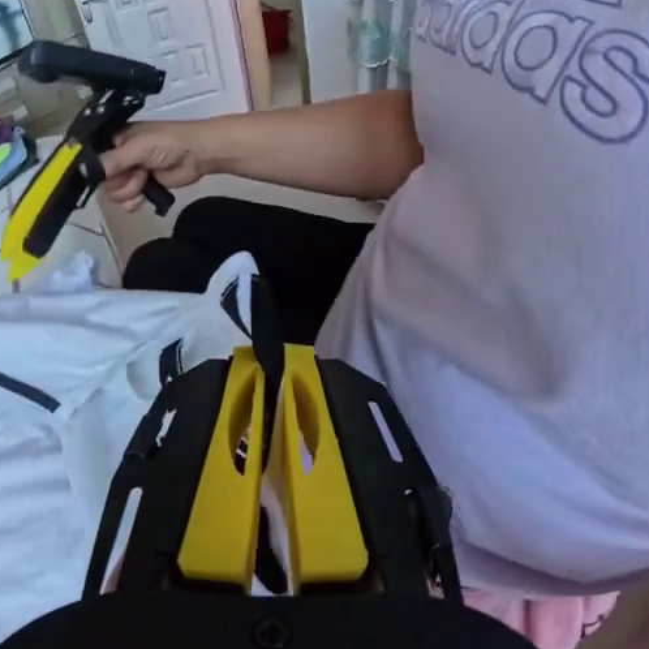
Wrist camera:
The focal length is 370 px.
Question: Need to know if the spot at pixel (302, 276) is further from the camera than the spot at pixel (77, 559).
Answer: yes

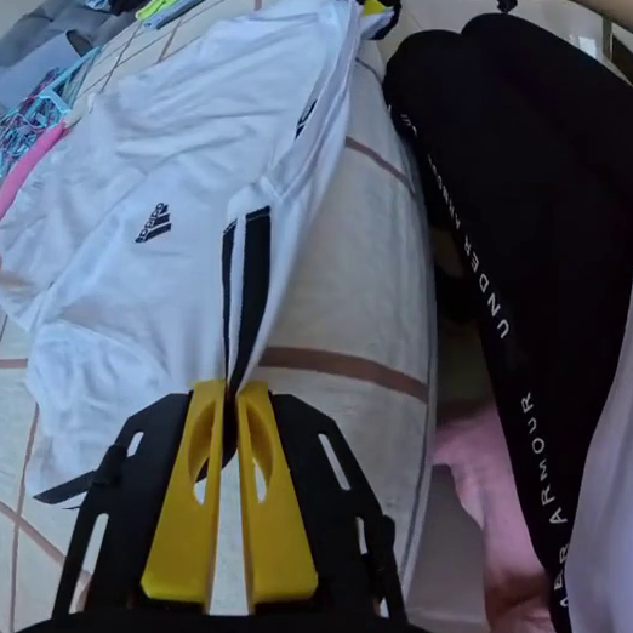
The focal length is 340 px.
Question: Need to know if the spot at pixel (352, 302) is further from the camera than the spot at pixel (133, 245).
Answer: no

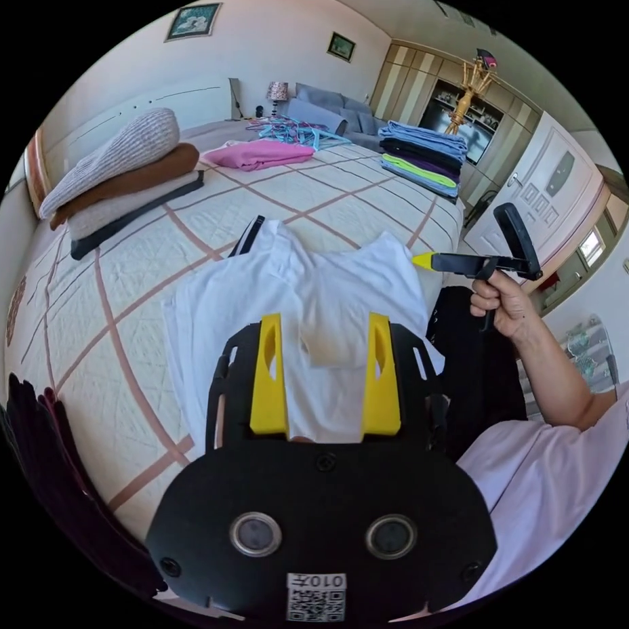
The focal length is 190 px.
Question: Need to know if the spot at pixel (315, 428) is further from the camera than the spot at pixel (346, 310).
Answer: no

